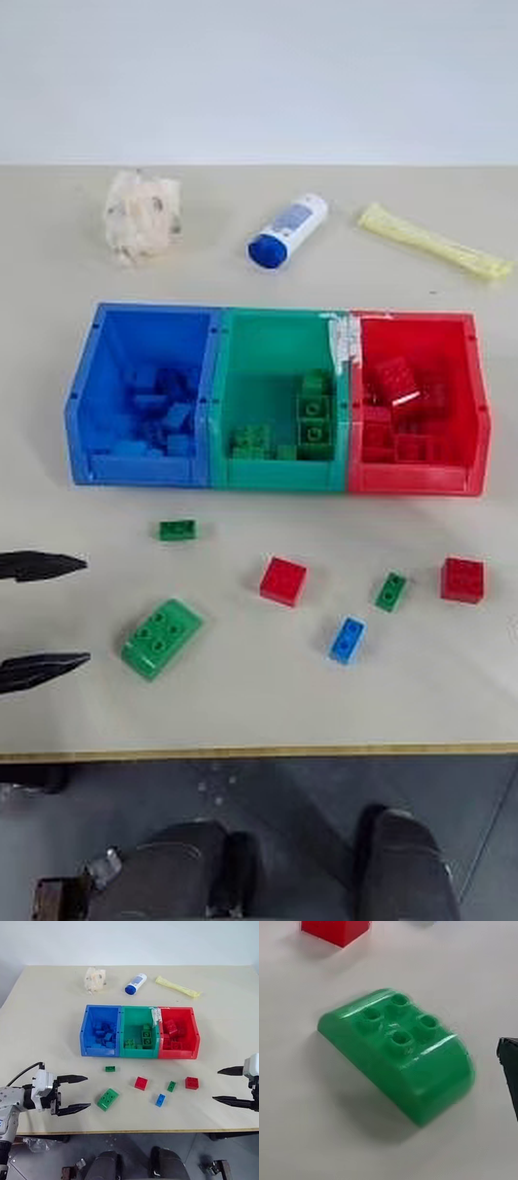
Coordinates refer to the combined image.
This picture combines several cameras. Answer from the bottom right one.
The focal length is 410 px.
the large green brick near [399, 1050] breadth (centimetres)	3.6
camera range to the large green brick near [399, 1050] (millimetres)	149
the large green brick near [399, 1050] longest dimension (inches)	2.3
